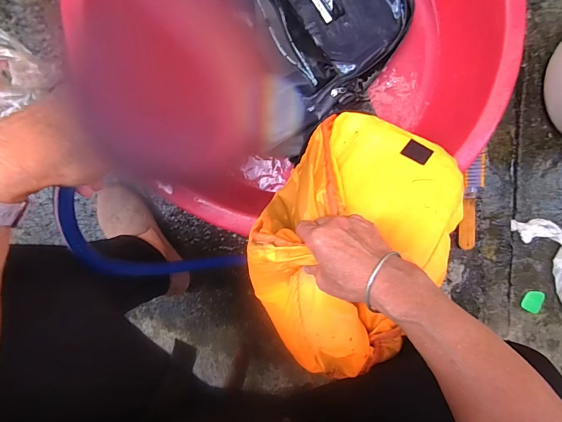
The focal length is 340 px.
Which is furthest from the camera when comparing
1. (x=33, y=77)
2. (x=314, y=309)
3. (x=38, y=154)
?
(x=33, y=77)

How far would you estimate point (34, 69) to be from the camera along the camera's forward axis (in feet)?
2.15

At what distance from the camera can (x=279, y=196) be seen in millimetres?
511

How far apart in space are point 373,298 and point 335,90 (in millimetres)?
414

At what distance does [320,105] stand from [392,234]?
0.28 metres

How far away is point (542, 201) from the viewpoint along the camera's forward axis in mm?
673

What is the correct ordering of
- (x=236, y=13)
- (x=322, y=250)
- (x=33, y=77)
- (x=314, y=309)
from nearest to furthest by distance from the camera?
(x=322, y=250) < (x=314, y=309) < (x=236, y=13) < (x=33, y=77)

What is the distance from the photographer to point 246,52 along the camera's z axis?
23.32 inches

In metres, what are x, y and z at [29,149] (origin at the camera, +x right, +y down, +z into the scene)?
(-0.164, -0.041, 0.238)

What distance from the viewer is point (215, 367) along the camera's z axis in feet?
2.38

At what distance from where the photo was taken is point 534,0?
0.66 m

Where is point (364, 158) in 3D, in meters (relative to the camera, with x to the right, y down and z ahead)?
(0.128, -0.080, 0.514)

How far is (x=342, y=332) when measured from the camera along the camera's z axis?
1.388 ft

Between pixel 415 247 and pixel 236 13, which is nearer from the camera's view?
pixel 415 247

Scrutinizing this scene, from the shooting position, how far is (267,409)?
455mm

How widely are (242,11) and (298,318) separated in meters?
0.50

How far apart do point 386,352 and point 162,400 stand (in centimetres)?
27.6

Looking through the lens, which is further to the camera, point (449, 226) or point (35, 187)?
point (449, 226)

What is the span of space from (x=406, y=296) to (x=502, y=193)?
54.2cm

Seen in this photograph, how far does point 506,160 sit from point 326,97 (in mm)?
405

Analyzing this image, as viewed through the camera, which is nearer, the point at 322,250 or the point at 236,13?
the point at 322,250

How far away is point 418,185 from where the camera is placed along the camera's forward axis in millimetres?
464

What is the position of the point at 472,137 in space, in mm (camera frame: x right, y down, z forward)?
(301, -116, 519)
